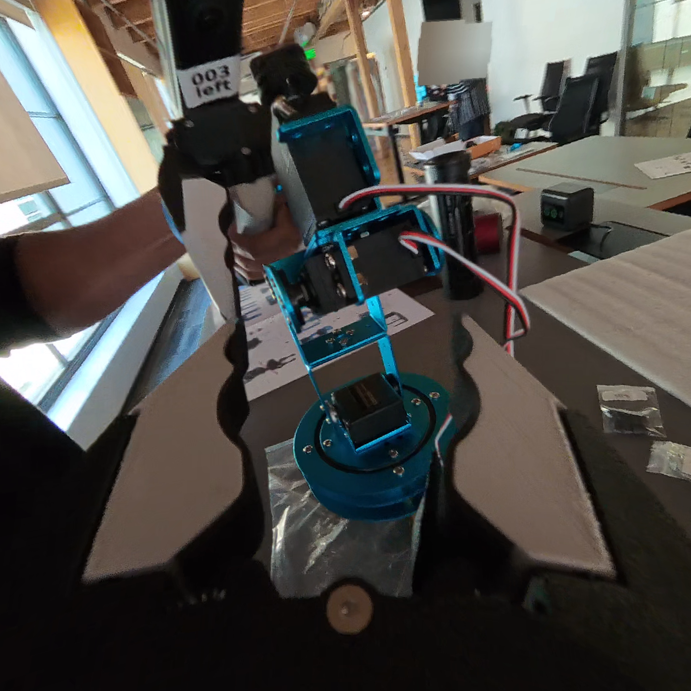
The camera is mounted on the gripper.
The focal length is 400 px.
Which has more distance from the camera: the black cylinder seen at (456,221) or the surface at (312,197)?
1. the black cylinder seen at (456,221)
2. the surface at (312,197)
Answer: 1
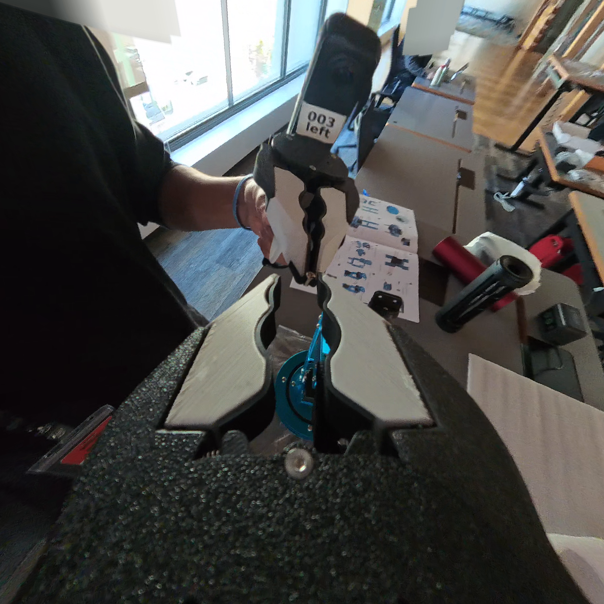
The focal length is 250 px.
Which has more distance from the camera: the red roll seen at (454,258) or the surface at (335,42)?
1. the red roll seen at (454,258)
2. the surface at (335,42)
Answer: 1
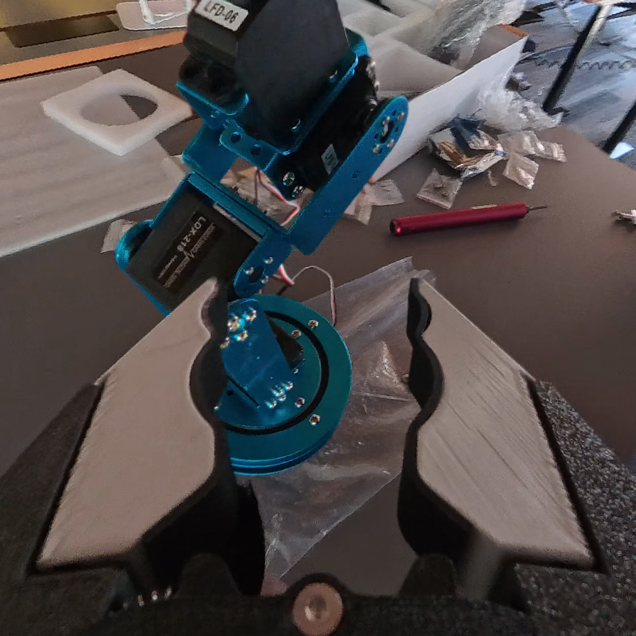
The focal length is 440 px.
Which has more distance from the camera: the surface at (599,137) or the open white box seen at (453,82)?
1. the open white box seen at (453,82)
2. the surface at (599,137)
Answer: 2
